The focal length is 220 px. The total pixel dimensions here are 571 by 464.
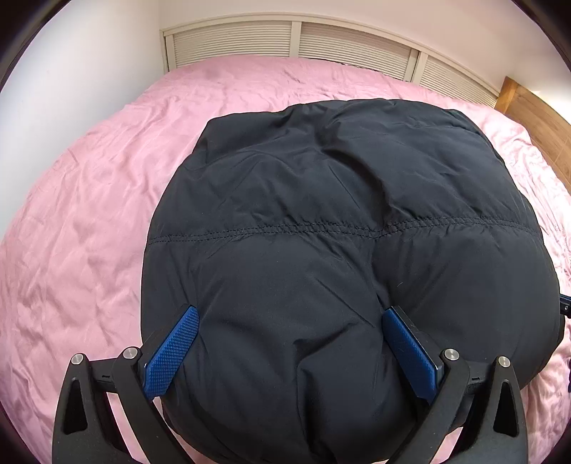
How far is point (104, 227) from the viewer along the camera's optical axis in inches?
7.70

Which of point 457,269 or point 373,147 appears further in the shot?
point 373,147

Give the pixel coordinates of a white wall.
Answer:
(71, 71)

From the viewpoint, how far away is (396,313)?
0.096 meters

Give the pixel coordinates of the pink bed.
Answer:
(89, 221)

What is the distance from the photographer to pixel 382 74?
72.3 centimetres

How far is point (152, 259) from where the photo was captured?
0.434ft

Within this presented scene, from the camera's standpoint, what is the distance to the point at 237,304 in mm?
107

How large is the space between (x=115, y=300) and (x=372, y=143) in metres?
0.275

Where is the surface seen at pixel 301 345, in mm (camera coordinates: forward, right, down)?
(94, 5, 48)

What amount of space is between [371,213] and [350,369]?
9.1cm

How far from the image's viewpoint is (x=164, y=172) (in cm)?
25.4

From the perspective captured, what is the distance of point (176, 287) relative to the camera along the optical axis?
0.121 m

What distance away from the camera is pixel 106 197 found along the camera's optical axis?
0.218 m

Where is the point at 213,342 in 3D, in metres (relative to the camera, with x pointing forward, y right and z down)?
(0.099, -0.039, 0.050)

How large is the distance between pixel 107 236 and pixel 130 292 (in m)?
0.080

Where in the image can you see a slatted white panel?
(293, 43)

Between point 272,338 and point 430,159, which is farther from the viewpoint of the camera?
point 430,159

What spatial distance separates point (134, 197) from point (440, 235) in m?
0.317

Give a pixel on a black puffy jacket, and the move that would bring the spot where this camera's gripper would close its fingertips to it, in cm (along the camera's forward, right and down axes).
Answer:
(339,228), offset (-0.4, 2.9, -4.3)

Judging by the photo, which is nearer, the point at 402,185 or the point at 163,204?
the point at 402,185
